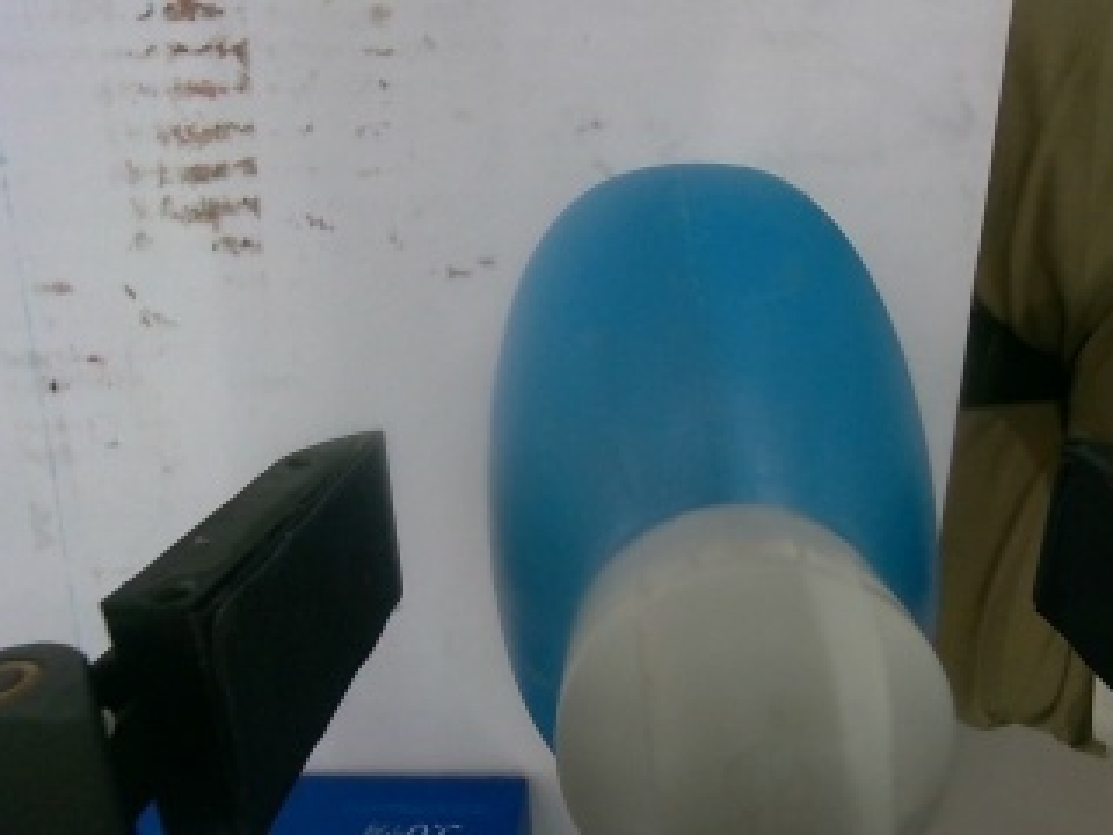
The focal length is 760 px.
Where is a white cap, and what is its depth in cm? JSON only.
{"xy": [756, 704], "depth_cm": 5.7}
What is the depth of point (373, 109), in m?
0.23
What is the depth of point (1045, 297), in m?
0.37
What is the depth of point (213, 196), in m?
0.23
